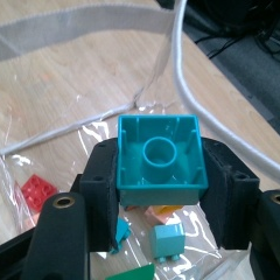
[request] Width of the small teal brick seen at column 167, row 241 please. [m]
[reply] 0.035 meters
[request] How much distance separates the camera from the red brick seen at column 38, row 192 (m)?
[reply] 0.271 meters
[request] Report the depth value at the small teal brick seen at column 167, row 241. [m]
[reply] 0.259 meters
